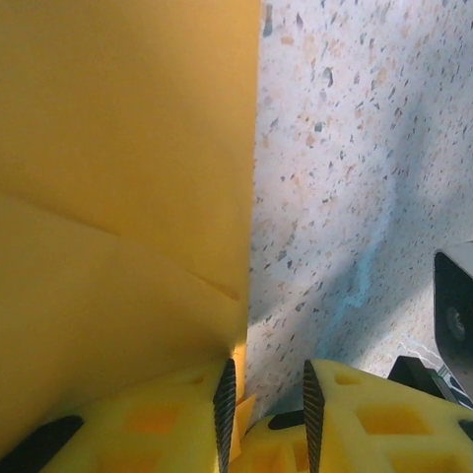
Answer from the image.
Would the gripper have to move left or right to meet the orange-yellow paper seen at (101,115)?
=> It's left for the orange-yellow paper seen at (101,115).
